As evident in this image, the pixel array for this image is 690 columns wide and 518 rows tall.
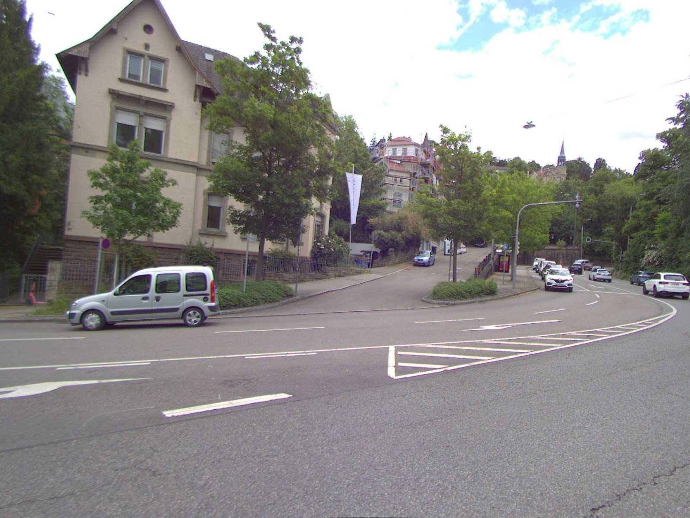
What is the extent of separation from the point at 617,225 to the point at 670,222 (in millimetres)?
22103

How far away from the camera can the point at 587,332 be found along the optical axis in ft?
33.8

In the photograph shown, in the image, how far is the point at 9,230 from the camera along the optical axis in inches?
861

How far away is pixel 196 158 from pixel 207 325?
1583cm

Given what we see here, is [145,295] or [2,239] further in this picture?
[2,239]

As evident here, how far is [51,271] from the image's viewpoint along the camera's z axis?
20.7 metres

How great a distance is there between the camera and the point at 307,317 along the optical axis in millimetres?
14060

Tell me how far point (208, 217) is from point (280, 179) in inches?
540

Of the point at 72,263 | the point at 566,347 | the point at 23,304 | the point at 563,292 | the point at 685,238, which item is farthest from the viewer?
the point at 685,238

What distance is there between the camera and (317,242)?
29.8 m

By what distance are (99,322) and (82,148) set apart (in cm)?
1347

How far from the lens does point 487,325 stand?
37.7 ft

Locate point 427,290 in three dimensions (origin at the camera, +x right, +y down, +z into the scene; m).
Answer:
(4.51, 1.67, 23.01)

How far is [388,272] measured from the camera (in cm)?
3276

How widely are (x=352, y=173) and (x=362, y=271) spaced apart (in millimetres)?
8127

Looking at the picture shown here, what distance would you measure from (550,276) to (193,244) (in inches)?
927

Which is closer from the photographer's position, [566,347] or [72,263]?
[566,347]

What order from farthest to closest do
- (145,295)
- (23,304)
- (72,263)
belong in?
(72,263)
(23,304)
(145,295)

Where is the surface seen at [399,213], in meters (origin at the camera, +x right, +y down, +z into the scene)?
(5.48, -4.36, 42.61)

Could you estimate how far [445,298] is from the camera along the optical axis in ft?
67.4

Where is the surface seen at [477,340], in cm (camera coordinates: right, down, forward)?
(286, 170, 902)

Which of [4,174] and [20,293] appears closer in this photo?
[4,174]

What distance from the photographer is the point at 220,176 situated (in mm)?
18555
